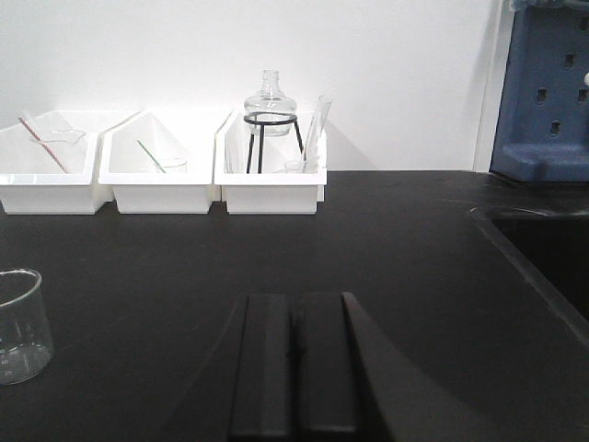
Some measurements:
camera to the spot at x=560, y=383 distance pls
35.6 centimetres

Tell me how far into the scene the spot at x=297, y=172 sits, measured from the camera.
72.0 centimetres

In terms of distance to the camera, which is greater: the spot at x=211, y=105 or the spot at x=290, y=292?
the spot at x=211, y=105

Roughly how far is the spot at x=499, y=287 from the spot at x=572, y=324 in the actual scene?
7.5 centimetres

Is the spot at x=147, y=390 or the spot at x=499, y=287 the nearer one?
the spot at x=147, y=390

Please tell me the depth of the spot at x=572, y=324 as seen from the camera.
43.0 centimetres

